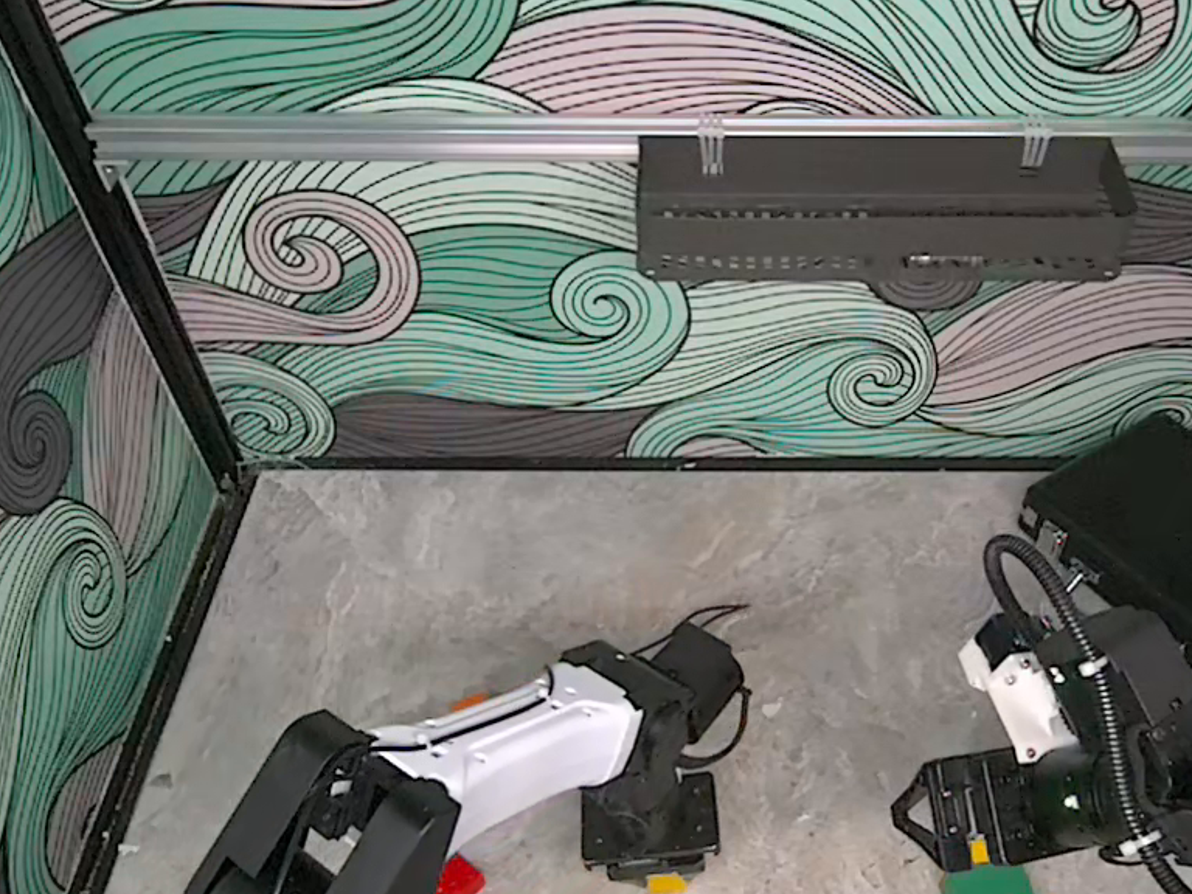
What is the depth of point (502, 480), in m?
1.221
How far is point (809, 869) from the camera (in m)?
0.937
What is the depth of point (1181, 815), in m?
0.532
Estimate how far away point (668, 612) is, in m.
1.116
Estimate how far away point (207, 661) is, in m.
1.077
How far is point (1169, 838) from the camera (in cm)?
53.9
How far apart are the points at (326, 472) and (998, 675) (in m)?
0.835
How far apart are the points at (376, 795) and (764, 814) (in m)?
0.496
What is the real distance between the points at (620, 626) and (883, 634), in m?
0.257
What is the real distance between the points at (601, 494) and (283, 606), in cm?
34.3
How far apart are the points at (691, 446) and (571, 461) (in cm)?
13.6
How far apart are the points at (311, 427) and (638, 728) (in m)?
0.745
